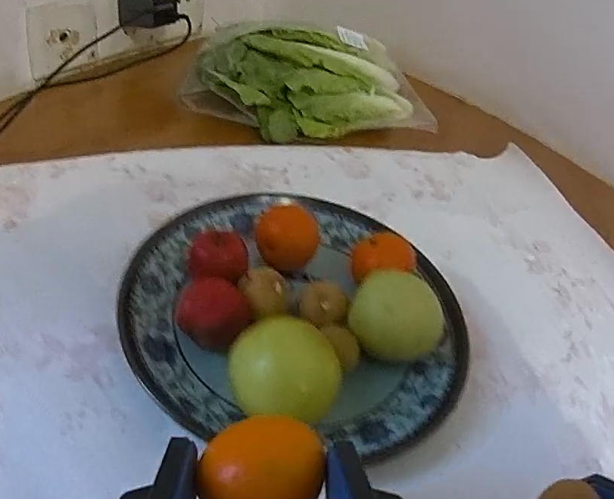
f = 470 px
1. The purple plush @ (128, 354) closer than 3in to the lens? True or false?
I don't see any purple plush in this image.
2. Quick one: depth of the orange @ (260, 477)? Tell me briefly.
Roughly 3.9in.
